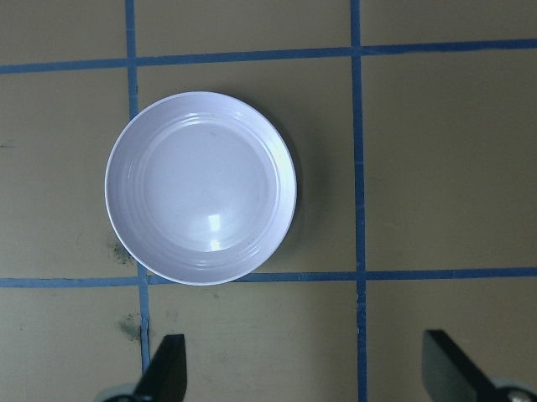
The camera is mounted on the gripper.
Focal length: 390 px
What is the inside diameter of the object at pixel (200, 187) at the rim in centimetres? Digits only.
19.0
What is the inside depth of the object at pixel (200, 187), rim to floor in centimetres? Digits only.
2.4
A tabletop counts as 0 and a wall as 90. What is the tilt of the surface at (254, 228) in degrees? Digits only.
13
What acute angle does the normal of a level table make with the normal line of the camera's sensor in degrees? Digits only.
5
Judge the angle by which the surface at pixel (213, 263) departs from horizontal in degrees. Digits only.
34
